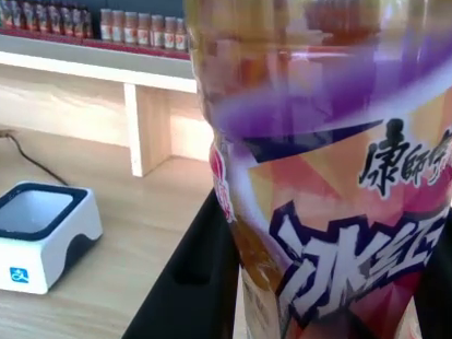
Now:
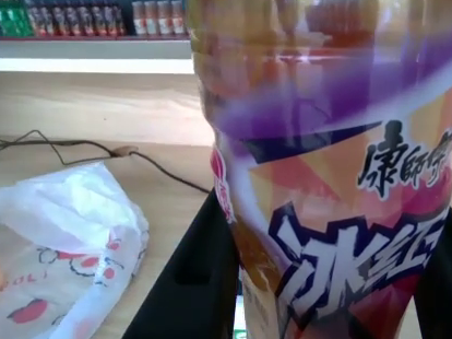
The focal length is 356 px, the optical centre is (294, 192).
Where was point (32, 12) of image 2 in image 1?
[1, 3]
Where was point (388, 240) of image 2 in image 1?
on the gripper
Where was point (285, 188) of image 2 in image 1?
moved
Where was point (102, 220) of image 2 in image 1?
out of view
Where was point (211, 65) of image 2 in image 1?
on the gripper
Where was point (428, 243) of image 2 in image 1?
on the gripper
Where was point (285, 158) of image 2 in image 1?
on the gripper
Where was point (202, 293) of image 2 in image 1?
on the gripper
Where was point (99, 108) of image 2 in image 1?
out of view
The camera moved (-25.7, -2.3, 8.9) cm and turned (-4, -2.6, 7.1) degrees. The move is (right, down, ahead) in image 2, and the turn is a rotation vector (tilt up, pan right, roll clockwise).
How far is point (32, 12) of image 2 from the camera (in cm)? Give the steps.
Same point in image 1: (1, 3)
Lens distortion: small
Corrected for the turn = (1, 3) rotated by (4, 2.6, -7.1) degrees = (-5, 15)
Disparity in x = -5 - 32 = -37 px
Pixels from centre = -5 - 294 = -299 px
Depth = (focal length * move right - pixels from centre * move ahead) / disparity = (356 * (-25.7) - (-299) * 8.9) / (-37) = (-9149.2 - (-2661.1)) / (-37) = -6488.1 / (-37) = 175.4 cm
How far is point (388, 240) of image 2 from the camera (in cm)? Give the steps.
Same point in image 1: it moves with the camera, so can't triangulate
Depth: about 7.6 cm
